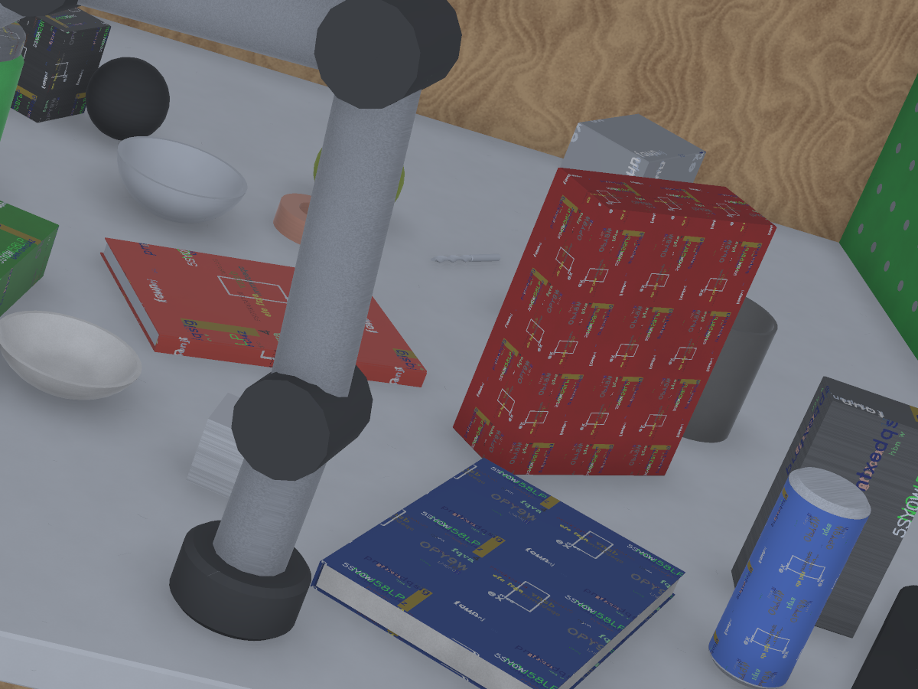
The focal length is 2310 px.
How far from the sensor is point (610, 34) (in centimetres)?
217.4

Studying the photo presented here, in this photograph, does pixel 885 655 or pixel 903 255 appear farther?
pixel 903 255

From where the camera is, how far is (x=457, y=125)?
2196mm

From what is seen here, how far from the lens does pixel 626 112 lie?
221.2 cm

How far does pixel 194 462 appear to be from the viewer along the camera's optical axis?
1.390m

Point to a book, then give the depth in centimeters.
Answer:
(499, 582), 138.2 centimeters

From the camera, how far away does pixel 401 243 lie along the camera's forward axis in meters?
1.873

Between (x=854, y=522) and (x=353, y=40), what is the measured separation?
17.64 inches

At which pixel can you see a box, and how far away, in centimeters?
(612, 324), 153.7 centimeters

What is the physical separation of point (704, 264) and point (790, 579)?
0.856 feet

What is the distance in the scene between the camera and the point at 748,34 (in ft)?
7.190

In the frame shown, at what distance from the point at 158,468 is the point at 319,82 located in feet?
2.719

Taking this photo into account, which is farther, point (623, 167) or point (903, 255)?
point (903, 255)

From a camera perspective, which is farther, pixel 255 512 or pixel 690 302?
pixel 690 302

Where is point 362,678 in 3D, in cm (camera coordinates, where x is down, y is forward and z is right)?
(18.3, 126.8, -5.3)

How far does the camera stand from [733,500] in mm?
1656

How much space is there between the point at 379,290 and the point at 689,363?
282 mm

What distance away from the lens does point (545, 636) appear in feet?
4.408

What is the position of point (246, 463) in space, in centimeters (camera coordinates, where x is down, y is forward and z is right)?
(6.4, 124.2, -11.4)
